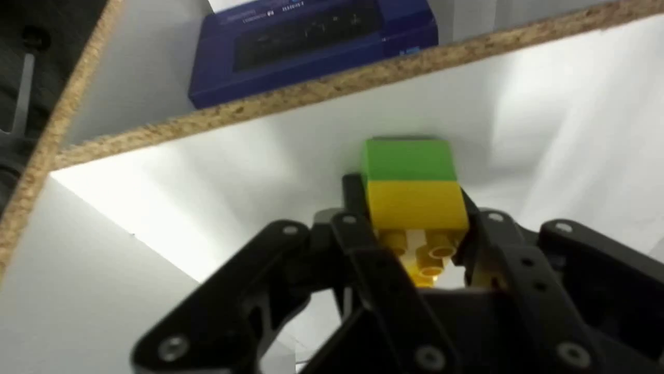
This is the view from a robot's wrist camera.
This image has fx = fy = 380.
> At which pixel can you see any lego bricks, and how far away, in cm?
column 417, row 205, 13.4 centimetres
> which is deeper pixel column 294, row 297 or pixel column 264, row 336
Pixel column 294, row 297 sits farther back.
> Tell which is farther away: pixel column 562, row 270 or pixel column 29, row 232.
Pixel column 29, row 232 is farther.
